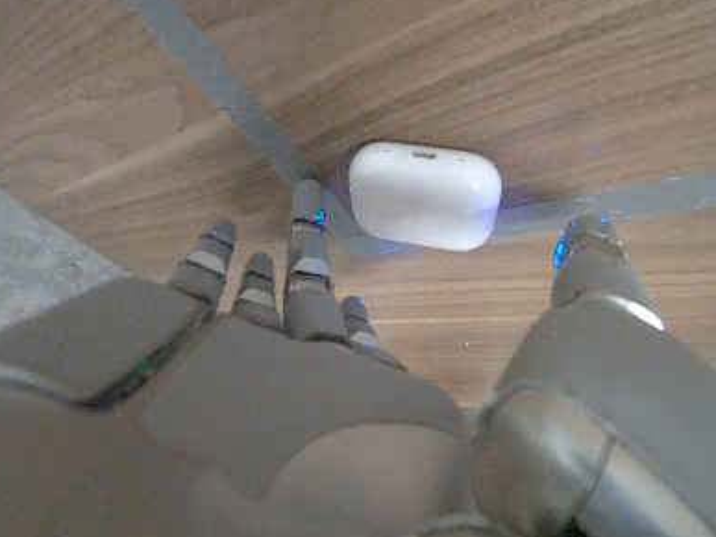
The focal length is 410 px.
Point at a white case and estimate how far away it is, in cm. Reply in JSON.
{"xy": [424, 187], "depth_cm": 15.3}
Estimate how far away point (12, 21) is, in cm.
16.1
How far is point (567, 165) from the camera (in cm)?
15.3
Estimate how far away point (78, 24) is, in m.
0.155
